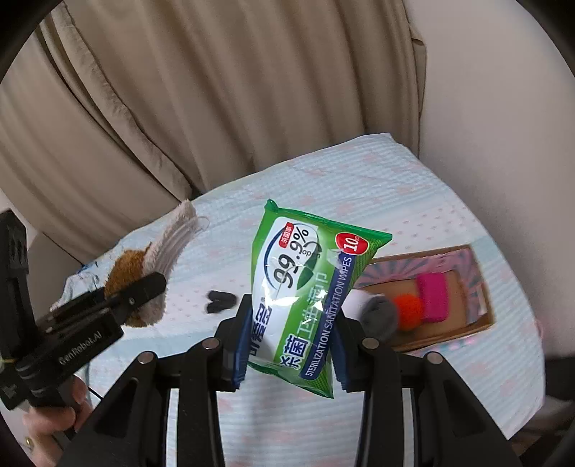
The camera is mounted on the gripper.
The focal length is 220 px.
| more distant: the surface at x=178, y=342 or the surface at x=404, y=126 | the surface at x=404, y=126 |
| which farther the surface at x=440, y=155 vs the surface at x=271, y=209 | the surface at x=440, y=155 |
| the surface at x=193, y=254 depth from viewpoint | 0.666 m |
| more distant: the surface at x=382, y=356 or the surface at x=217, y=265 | the surface at x=217, y=265 |
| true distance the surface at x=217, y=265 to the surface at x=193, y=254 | 0.117 m |
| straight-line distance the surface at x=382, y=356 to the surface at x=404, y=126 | 1.005 m |
